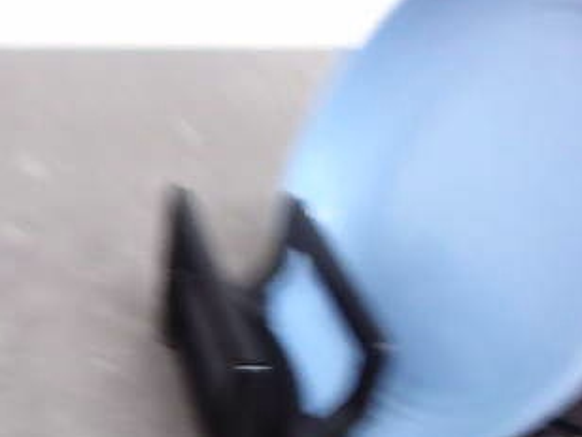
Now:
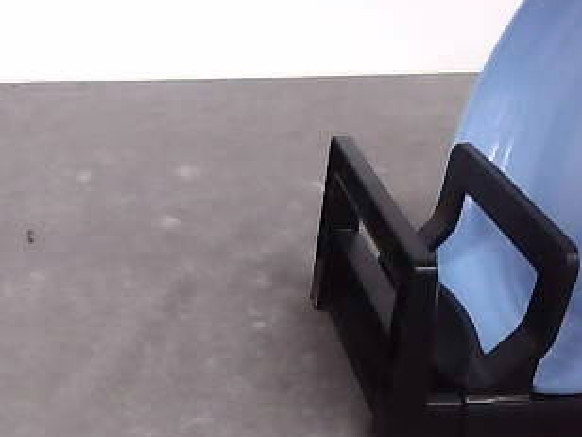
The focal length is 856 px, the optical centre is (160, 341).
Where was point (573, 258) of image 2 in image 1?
[389, 347]
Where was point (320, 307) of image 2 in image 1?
[169, 344]
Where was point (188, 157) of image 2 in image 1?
[33, 152]
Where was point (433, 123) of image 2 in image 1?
[277, 114]
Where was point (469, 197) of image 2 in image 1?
[298, 251]
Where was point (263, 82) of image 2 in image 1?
[111, 53]
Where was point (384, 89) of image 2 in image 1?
[231, 68]
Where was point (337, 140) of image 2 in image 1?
[182, 193]
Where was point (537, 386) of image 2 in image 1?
out of view
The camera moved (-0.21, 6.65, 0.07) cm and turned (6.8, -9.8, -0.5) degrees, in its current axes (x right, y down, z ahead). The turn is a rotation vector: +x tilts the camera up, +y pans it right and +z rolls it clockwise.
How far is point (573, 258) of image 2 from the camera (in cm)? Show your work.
In image 1: (389, 347)
Lens distortion: small
Corrected for the turn = (389, 347) rotated by (-6.8, 9.8, 0.5) degrees = (557, 456)
Shift in y = 456 - 258 = 198 px
Pixels from centre = 456 - 341 = 115 px
Depth = (focal length * move down - pixels from centre * move ahead) / shift = (856 * 6.65 - 115 * 0.07) / 198 = (5692.4 - 8.05) / 198 = 5684.35 / 198 = 28.7 cm
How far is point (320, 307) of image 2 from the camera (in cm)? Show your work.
In image 1: (169, 344)
Lens distortion: small
Corrected for the turn = (169, 344) rotated by (-6.8, 9.8, 0.5) degrees = (317, 448)
Shift in y = 448 - 307 = 141 px
Pixels from centre = 448 - 341 = 107 px
Depth = (focal length * move down - pixels from centre * move ahead) / shift = (856 * 6.65 - 107 * 0.07) / 141 = (5692.4 - 7.49) / 141 = 5684.91 / 141 = 40.3 cm
